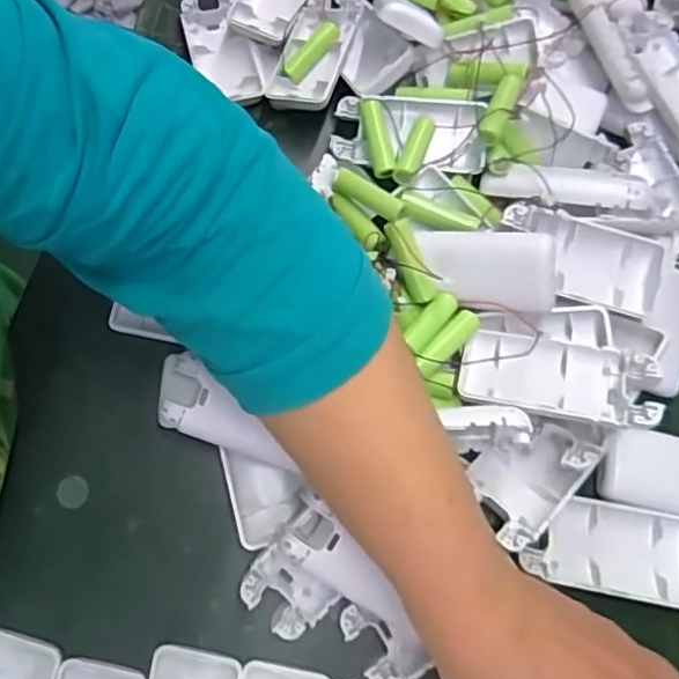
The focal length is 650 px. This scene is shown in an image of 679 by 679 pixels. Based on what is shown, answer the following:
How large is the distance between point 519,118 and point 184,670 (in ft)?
1.210

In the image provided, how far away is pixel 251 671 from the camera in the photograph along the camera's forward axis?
354 mm

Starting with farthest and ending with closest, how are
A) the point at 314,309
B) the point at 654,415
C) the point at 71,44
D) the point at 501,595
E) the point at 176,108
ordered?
the point at 654,415
the point at 501,595
the point at 314,309
the point at 176,108
the point at 71,44

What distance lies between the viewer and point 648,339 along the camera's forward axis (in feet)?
1.330

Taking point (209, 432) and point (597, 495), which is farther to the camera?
point (597, 495)

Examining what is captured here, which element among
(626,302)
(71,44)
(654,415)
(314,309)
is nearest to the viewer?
(71,44)

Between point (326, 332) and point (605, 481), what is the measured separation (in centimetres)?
21.6

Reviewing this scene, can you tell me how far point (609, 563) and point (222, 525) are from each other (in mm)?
211

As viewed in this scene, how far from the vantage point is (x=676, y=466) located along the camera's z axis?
0.412 meters

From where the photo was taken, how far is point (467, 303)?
0.390 meters

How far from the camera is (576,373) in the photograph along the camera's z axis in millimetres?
386

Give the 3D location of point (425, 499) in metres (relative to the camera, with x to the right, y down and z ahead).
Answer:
(0.034, 0.065, 0.296)

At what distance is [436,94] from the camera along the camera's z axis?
41.9 cm

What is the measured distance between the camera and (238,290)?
0.267m

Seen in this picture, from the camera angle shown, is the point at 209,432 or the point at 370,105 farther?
the point at 370,105

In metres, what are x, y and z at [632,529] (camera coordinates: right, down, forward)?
(0.157, 0.100, 0.405)

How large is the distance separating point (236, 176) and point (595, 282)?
0.242 metres

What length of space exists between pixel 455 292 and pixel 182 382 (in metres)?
0.164

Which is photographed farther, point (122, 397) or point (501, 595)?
point (122, 397)

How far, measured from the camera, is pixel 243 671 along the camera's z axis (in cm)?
35.2

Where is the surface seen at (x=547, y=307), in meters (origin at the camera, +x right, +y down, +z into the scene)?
(0.112, -0.020, 0.381)

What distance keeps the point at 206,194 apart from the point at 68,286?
0.586 feet

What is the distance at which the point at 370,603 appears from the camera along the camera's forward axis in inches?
14.12
